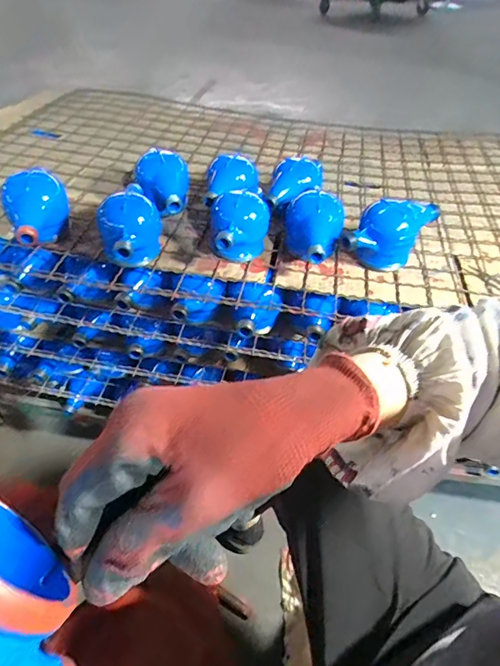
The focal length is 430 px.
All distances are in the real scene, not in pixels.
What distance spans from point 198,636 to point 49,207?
685 millimetres

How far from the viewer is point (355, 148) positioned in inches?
37.92

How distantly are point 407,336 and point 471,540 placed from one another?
792 mm

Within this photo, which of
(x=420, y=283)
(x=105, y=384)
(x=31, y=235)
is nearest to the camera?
(x=31, y=235)

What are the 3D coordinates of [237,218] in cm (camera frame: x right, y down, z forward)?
(-1.7, -15.9, 59.7)

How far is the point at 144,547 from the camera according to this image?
169 millimetres

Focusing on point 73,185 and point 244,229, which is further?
point 73,185

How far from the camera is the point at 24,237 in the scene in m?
0.552

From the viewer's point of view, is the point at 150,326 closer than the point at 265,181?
Yes

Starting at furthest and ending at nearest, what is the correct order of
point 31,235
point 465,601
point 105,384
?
point 105,384, point 31,235, point 465,601

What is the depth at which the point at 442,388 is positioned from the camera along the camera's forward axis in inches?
9.31

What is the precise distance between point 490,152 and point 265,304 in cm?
69.0

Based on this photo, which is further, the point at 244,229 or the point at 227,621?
the point at 227,621

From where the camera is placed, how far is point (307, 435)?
20.0cm

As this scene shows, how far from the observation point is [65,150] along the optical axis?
84.1 centimetres

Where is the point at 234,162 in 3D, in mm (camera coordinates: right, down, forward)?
(-25, -276, 697)

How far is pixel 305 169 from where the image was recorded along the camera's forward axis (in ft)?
2.255

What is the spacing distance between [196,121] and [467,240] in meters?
0.669

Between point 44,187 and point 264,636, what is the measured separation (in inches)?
29.83

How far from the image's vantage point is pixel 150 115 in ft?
3.269

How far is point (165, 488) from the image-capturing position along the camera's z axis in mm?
175

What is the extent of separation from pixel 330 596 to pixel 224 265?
43.1cm

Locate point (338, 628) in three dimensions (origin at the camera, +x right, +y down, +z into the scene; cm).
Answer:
(8.0, 26.6, 38.8)
